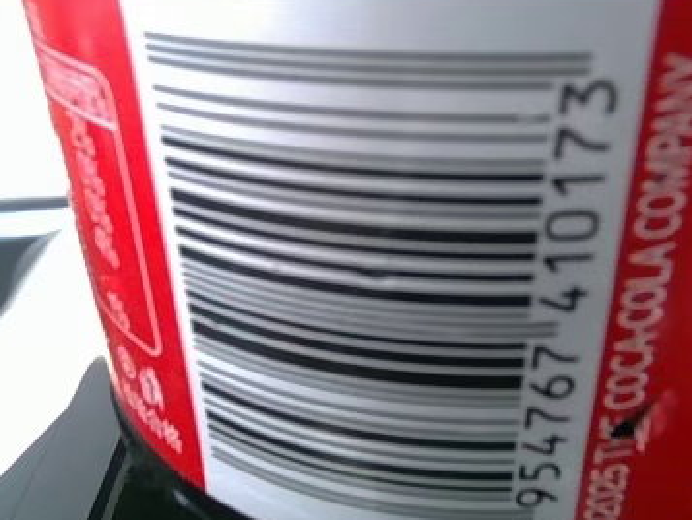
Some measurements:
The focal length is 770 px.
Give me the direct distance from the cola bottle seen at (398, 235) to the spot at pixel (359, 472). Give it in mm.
18 mm
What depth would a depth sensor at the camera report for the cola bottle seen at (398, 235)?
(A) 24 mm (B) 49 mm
B
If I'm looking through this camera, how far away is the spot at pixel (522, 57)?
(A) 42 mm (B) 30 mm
A
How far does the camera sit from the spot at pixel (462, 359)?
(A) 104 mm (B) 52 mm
B
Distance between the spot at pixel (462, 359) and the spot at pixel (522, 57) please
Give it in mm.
21 mm
